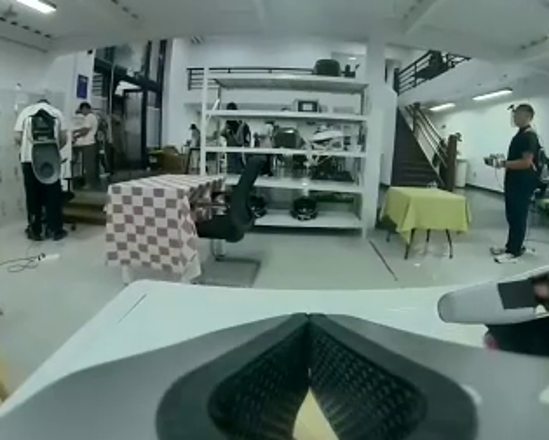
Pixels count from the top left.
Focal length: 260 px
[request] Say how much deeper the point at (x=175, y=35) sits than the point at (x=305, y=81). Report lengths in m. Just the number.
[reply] 0.46
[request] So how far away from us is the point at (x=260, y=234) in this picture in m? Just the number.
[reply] 3.17
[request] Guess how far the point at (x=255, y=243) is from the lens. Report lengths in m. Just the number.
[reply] 2.92
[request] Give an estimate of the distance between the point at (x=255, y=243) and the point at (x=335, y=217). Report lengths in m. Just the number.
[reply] 1.17
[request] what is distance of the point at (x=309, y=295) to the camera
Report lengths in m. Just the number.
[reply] 0.47
